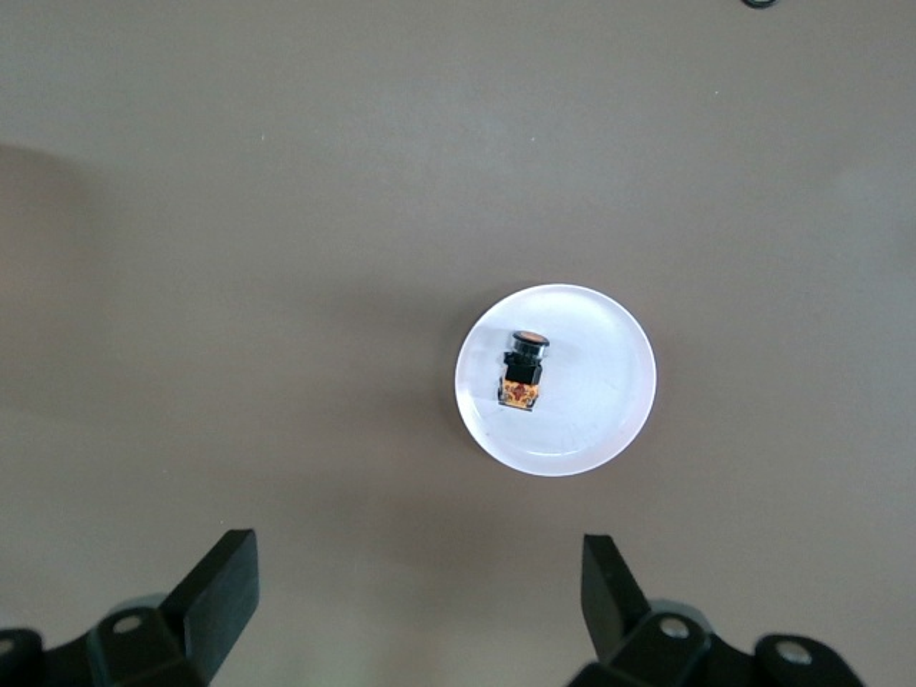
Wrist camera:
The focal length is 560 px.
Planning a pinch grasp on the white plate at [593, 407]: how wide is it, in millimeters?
185mm.
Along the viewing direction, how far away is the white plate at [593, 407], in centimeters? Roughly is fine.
53cm.
